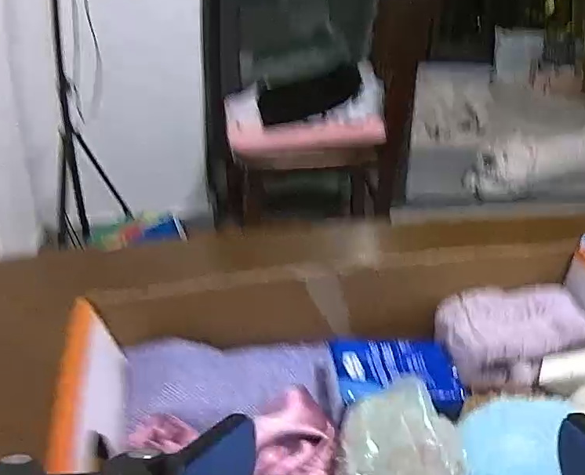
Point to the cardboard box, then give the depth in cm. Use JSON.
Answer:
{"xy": [87, 364], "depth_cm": 29.2}

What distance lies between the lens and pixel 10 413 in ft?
1.127

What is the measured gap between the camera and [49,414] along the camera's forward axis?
34.3cm

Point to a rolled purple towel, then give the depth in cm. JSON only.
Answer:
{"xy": [514, 333], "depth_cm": 33.7}

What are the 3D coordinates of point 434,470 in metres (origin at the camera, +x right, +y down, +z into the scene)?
(0.060, 0.102, 0.237)

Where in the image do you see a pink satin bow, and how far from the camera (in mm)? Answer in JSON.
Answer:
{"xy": [287, 451], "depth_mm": 264}

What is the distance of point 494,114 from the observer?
289.2 centimetres

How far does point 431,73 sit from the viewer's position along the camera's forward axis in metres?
3.293

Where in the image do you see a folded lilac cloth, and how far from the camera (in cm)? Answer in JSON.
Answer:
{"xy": [224, 376], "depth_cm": 32.0}

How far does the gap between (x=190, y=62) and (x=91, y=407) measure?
1531mm

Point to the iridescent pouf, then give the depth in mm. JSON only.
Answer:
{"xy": [401, 451], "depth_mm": 241}

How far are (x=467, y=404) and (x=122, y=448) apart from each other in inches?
7.97

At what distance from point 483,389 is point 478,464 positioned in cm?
9.0

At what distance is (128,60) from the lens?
5.318 feet

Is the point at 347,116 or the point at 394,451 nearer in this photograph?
the point at 394,451

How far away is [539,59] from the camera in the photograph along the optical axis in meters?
3.294

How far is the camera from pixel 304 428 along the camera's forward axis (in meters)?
0.271

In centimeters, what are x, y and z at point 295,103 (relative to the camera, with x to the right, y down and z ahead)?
(0.0, -35.6, 153.6)

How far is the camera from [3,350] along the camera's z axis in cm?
39.6

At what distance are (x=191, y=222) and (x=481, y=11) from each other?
2.240 metres

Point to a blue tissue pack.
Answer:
(393,368)

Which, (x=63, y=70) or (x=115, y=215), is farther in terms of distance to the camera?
(x=115, y=215)
